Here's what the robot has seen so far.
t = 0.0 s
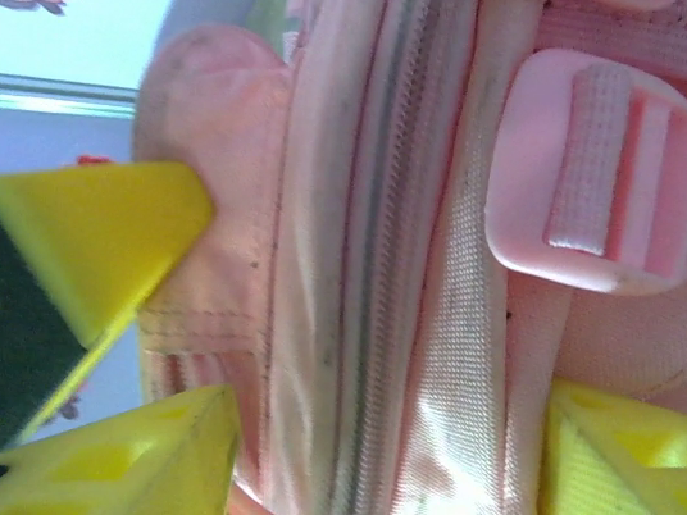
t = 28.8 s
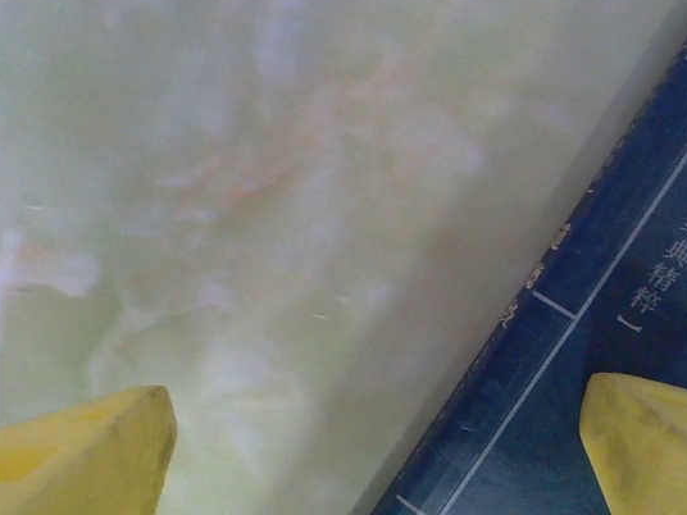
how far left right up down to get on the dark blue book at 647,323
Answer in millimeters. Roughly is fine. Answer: 49 right, 16 up
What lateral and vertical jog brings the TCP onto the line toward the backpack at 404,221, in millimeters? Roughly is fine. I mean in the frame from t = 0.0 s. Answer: 4 right, 35 up
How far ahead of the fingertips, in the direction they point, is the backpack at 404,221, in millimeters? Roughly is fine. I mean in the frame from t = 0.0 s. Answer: 6
